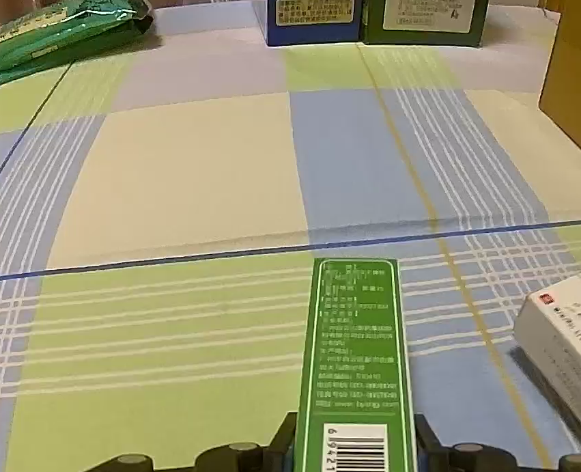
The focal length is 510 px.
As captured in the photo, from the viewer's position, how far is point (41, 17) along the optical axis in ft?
1.493

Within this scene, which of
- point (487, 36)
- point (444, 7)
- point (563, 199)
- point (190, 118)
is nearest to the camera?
point (563, 199)

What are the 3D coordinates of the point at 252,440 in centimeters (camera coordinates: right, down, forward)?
(-1.6, 7.7, 18.5)

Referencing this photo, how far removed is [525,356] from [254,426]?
124 millimetres

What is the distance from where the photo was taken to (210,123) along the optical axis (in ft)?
1.190

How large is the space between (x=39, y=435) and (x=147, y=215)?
0.140 meters

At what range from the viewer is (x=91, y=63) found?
0.468 meters

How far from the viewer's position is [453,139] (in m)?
0.345

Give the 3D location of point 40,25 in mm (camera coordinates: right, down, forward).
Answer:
(-257, -217, 443)

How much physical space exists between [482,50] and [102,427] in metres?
0.482

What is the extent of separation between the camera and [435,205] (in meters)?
0.288

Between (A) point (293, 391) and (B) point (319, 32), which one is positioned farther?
(B) point (319, 32)

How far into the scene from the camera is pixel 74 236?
0.278m

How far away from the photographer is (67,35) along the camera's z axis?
44.6 centimetres

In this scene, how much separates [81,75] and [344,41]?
25.6 centimetres

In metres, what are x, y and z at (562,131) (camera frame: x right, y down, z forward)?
(0.214, -0.090, 0.362)

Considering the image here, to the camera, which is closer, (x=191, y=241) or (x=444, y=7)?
(x=191, y=241)

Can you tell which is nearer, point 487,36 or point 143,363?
point 143,363

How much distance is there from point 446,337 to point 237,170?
0.166 meters

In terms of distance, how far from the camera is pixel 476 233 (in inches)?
10.69

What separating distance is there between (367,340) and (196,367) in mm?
98

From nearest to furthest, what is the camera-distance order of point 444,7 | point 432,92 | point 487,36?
point 432,92 < point 444,7 < point 487,36

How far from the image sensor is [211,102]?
0.386 m
